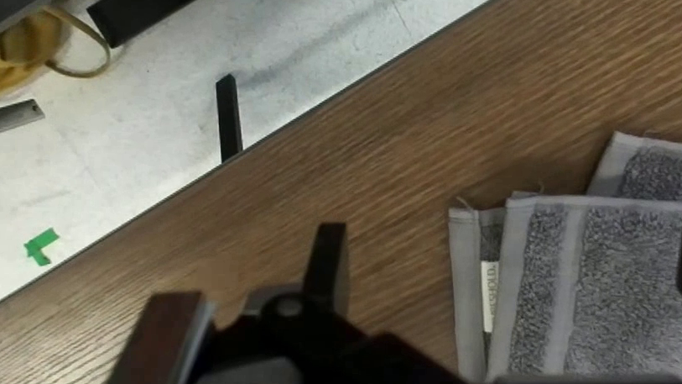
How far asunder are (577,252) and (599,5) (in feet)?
0.381

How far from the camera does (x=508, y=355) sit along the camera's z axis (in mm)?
318

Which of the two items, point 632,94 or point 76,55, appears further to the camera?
point 76,55

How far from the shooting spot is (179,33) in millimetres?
1042

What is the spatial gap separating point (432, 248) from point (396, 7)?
727 millimetres

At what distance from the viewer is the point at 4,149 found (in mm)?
1162

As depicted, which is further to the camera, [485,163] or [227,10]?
[227,10]

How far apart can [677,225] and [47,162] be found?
1.112 metres

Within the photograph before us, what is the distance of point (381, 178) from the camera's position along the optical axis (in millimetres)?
309

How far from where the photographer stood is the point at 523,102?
0.929ft

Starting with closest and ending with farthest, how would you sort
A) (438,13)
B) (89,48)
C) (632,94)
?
(632,94) → (438,13) → (89,48)

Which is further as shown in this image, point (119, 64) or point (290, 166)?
point (119, 64)

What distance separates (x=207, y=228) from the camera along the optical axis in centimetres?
33.4

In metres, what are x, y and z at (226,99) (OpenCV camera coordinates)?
(-0.179, -0.148, 1.006)

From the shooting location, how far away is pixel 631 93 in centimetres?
27.3

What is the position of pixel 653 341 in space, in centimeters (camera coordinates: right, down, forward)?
(15.8, 7.6, 29.9)

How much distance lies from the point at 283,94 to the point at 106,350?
724 millimetres

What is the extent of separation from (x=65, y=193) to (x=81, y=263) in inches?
35.15

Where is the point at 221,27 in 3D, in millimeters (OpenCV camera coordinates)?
(-192, -268, 1026)

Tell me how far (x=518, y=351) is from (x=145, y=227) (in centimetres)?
20.6

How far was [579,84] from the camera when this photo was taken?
0.276 metres

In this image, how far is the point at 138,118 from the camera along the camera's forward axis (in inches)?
43.38

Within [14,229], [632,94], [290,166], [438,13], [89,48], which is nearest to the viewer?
[632,94]
